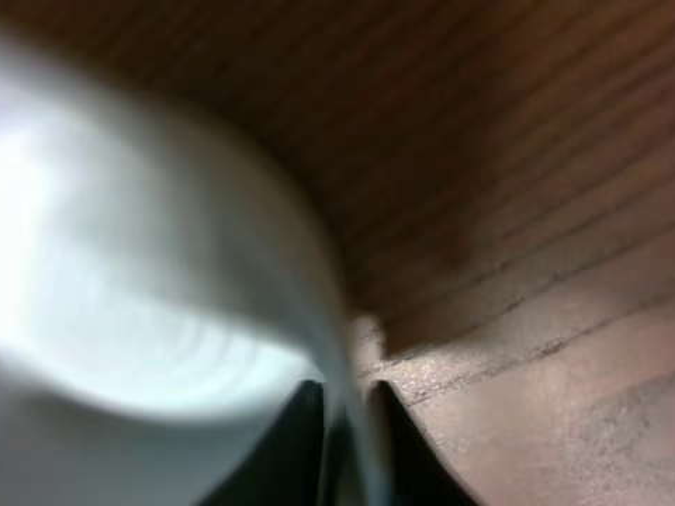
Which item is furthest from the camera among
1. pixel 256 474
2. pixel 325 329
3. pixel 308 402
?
pixel 325 329

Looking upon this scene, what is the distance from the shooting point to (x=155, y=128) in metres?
0.093

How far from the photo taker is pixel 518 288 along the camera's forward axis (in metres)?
0.095

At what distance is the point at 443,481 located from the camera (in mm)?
63

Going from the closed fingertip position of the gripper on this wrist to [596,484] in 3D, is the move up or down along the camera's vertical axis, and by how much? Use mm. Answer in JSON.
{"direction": "down", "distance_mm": 21}

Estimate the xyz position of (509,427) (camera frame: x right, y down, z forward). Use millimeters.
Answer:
(41, 41, 107)

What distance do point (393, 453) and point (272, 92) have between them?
68 millimetres

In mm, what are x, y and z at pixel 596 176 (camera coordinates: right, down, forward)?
(49, -14, 85)

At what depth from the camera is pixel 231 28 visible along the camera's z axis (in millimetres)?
85

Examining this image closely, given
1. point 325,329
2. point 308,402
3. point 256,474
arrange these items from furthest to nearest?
point 325,329 > point 308,402 > point 256,474

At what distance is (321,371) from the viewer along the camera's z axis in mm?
108

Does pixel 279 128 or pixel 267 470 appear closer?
pixel 267 470

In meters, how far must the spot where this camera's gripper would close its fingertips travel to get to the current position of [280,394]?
0.022

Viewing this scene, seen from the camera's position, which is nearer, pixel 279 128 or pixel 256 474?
pixel 256 474

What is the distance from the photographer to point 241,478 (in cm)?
6.3

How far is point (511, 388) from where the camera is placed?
0.103 m

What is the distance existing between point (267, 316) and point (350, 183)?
0.119 ft

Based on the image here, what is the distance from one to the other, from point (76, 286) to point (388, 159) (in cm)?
7.9

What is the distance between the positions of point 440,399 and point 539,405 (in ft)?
0.073

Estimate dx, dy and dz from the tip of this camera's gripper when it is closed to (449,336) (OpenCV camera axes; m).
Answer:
(0.024, -0.016, 0.006)

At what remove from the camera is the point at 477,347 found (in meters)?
0.101

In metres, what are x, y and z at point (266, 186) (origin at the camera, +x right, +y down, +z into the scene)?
(-0.015, -0.014, 0.094)

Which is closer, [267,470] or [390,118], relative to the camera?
[267,470]

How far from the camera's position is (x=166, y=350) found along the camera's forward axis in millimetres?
112

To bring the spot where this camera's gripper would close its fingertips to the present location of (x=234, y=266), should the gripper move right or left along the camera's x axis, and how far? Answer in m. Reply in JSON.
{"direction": "left", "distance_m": 0.023}

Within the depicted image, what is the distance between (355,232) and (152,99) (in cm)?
4.9

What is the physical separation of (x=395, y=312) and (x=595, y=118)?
0.178 ft
